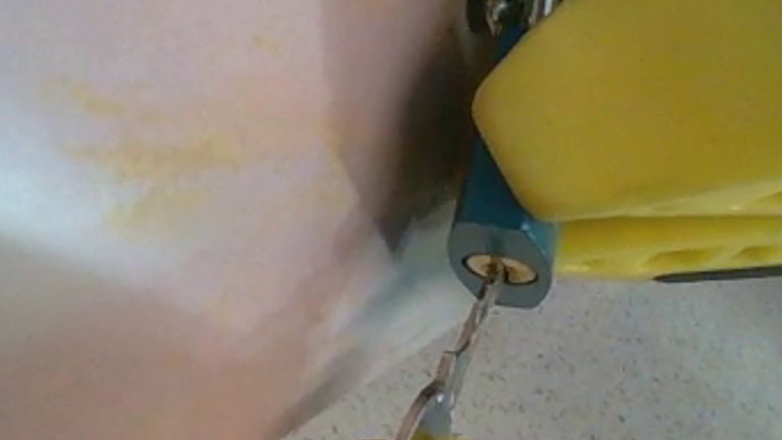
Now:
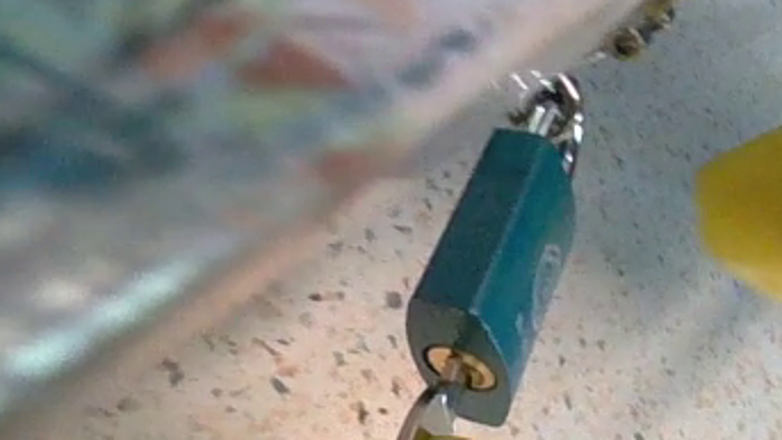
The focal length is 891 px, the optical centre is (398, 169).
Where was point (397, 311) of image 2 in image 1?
out of view
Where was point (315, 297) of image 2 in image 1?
out of view
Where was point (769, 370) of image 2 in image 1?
out of view
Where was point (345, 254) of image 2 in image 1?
out of view
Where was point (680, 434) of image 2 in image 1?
out of view
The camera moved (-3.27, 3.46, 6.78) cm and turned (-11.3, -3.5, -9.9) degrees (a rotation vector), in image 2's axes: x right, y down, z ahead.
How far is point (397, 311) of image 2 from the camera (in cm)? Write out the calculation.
In image 1: out of view, so can't triangulate
Depth by eye ≈ 15.3 cm
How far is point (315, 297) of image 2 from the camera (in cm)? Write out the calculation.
In image 1: out of view, so can't triangulate
Depth by eye ≈ 14.2 cm
